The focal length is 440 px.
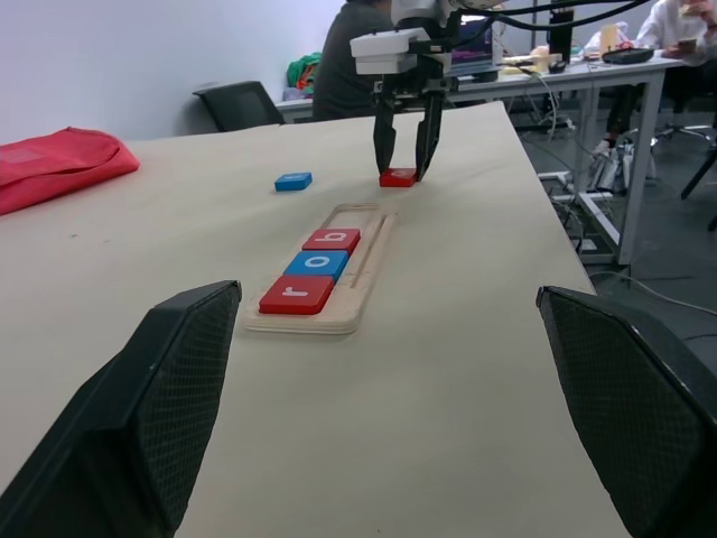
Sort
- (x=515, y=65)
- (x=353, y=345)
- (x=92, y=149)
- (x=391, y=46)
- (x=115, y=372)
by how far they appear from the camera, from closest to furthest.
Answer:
1. (x=115, y=372)
2. (x=353, y=345)
3. (x=391, y=46)
4. (x=92, y=149)
5. (x=515, y=65)

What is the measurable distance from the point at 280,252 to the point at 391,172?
16.0 cm

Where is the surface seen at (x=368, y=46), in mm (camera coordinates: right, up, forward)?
(8, 176, 342)

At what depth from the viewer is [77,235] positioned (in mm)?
398

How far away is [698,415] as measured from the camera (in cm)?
5.7

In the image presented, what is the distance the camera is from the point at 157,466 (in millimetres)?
62

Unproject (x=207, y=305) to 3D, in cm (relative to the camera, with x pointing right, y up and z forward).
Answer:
(-2.8, -0.6, 8.1)

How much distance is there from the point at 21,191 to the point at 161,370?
0.582 meters

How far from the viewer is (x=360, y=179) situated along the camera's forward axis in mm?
441

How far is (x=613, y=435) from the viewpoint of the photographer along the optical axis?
0.242 feet

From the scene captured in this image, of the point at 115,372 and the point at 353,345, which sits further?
the point at 353,345

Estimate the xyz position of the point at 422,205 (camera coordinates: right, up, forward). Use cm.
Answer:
(5.2, 5.3, 35.5)

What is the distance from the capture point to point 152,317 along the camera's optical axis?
0.238 ft

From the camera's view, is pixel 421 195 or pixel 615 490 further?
pixel 421 195

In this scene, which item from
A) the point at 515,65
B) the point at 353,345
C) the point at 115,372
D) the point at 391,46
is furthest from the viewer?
the point at 515,65

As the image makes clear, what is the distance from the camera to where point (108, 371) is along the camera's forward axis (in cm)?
6.2

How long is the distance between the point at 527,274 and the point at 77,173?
1.786ft

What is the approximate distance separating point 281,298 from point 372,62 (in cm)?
22.6

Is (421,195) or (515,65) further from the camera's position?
(515,65)

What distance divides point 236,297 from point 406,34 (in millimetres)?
306

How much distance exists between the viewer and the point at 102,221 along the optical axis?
42.6 cm

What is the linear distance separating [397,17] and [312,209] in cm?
16.9

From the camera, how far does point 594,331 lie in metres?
0.079
